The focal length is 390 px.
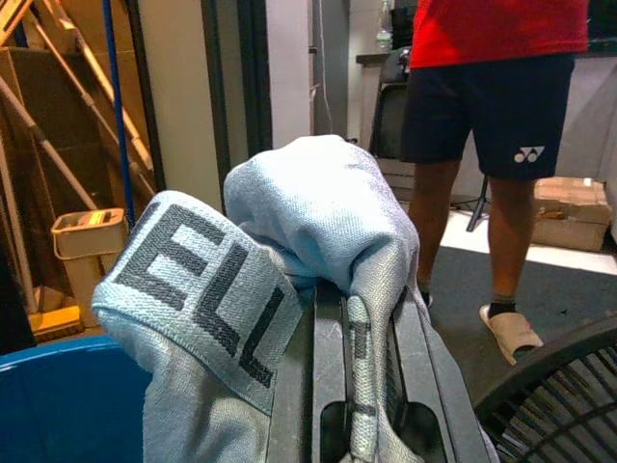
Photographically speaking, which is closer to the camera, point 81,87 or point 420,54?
point 420,54

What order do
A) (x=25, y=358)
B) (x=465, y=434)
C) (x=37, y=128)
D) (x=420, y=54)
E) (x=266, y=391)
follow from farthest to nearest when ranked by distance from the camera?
(x=37, y=128) → (x=420, y=54) → (x=25, y=358) → (x=266, y=391) → (x=465, y=434)

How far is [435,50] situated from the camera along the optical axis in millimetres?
874

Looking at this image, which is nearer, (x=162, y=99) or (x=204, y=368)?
(x=204, y=368)

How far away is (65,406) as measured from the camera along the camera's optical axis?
260 millimetres

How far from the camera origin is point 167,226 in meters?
0.086

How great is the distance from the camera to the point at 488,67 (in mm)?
826

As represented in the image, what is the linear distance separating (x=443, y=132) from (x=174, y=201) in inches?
36.98

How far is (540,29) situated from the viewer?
0.773m

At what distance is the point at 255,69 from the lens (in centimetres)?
94.3

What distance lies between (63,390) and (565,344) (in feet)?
1.015

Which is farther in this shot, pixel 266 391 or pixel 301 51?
pixel 301 51

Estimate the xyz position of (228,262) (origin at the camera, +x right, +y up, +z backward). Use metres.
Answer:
(-0.018, -0.008, -0.087)

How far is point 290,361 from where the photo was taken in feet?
0.245

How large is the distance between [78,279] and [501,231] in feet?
3.956

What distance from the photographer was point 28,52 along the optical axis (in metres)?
1.134

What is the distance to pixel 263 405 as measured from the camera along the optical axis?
0.279ft

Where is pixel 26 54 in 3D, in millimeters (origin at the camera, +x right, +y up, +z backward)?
(-822, 500, -1129)

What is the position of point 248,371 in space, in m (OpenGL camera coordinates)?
(-0.013, -0.032, -0.085)

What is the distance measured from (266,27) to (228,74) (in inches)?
5.89

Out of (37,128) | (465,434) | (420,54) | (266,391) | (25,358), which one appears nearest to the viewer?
(465,434)

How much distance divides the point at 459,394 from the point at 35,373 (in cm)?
27.9

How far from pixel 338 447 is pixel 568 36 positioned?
97.5 centimetres
